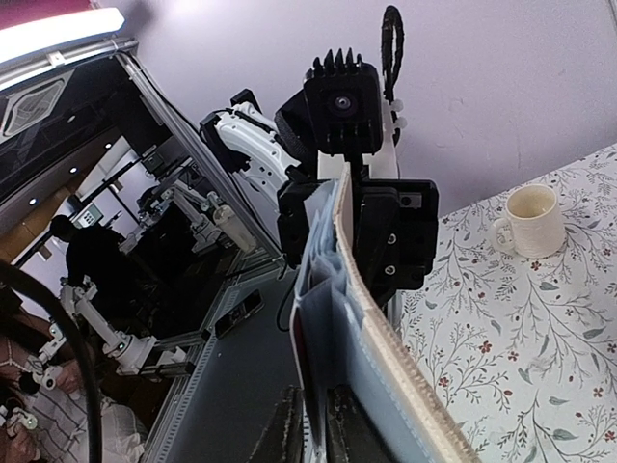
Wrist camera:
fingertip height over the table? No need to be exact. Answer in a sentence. I'd estimate 35 cm.
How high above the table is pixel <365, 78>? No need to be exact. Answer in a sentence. It's 40 cm up.
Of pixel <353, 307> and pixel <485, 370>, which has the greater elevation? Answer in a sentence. It's pixel <353, 307>.
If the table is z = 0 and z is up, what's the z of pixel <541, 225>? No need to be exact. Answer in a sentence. It's 7 cm up.
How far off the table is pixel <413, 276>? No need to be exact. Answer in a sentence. It's 28 cm up.
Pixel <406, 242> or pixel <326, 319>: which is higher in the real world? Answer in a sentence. It's pixel <326, 319>.
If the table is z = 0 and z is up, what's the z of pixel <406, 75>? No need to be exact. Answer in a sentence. It's 30 cm up.
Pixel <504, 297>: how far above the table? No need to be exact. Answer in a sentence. It's 0 cm up.
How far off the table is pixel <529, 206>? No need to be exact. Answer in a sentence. It's 6 cm up.
